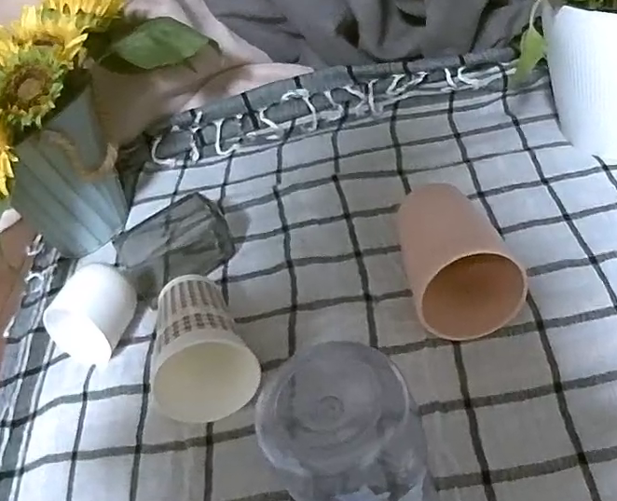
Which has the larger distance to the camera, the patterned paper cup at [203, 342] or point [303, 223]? point [303, 223]
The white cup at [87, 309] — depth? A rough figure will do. approximately 43 cm
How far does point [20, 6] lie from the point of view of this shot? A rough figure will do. approximately 55 cm
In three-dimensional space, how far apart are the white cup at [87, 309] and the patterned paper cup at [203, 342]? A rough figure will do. approximately 14 cm
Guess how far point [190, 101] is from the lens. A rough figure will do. approximately 67 cm
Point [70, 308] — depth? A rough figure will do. approximately 43 cm
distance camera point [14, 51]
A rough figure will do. approximately 43 cm
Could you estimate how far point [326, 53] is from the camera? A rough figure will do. approximately 63 cm
